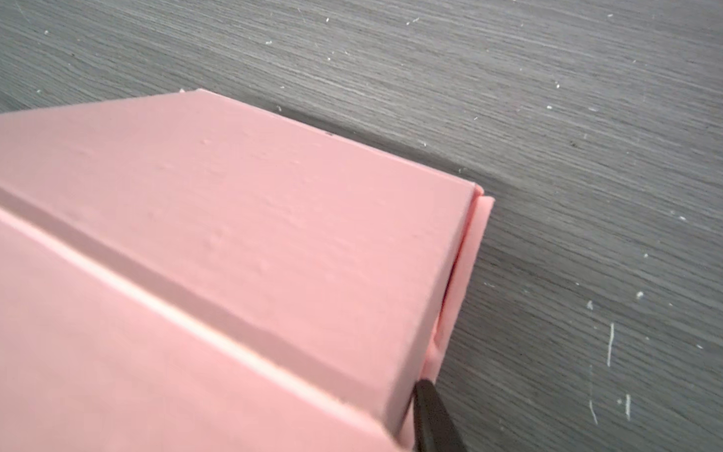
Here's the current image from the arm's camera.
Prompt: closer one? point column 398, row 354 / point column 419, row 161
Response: Point column 398, row 354 is closest.

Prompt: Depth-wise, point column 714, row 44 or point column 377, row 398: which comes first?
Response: I'd say point column 377, row 398.

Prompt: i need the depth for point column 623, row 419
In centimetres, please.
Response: I'd estimate 13.0 cm.

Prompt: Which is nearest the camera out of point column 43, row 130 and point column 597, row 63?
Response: Point column 43, row 130 is closer.

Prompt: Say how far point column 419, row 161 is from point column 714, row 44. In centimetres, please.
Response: About 17.1 cm, straight-line.

